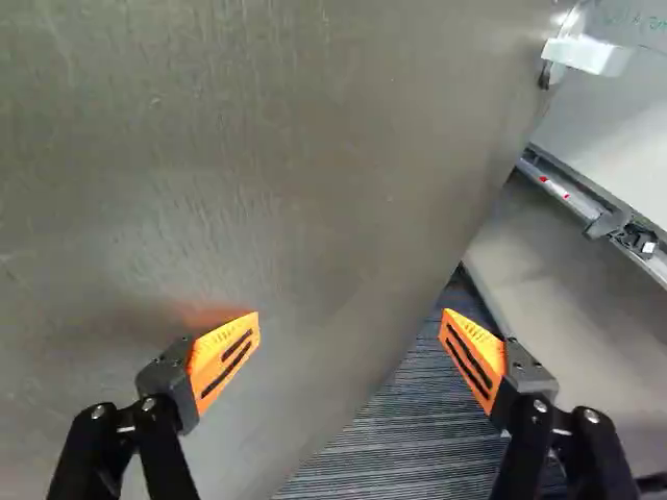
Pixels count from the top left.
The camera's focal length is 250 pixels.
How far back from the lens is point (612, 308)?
76.1 centimetres.
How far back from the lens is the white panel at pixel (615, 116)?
64.0 centimetres.
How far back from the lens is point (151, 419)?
9.6 centimetres.
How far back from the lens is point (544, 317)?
98.6 centimetres.
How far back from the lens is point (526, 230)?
109.7 centimetres.
